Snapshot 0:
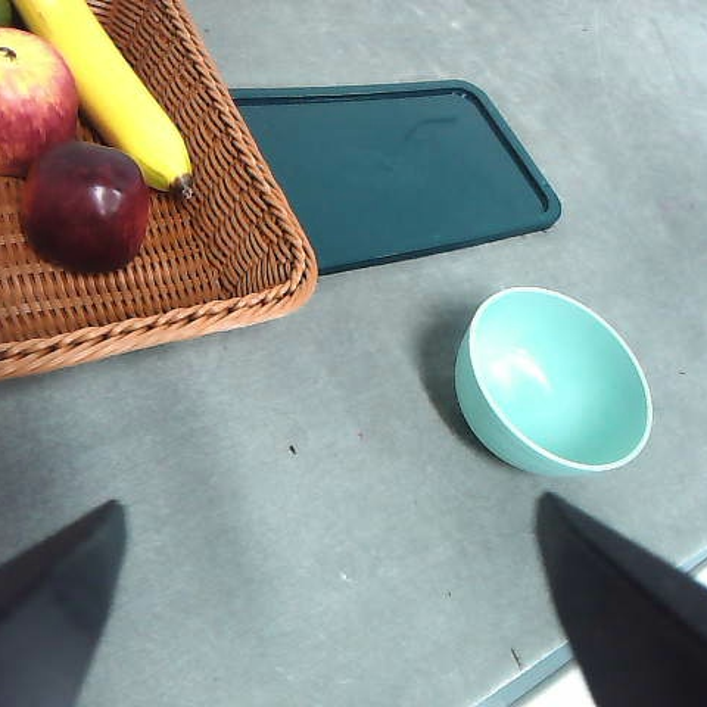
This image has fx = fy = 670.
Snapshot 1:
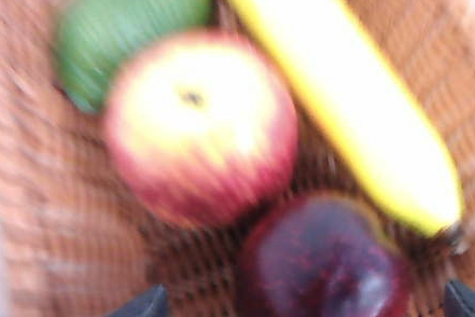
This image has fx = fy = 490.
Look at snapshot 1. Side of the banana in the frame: right.
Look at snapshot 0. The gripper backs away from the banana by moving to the right.
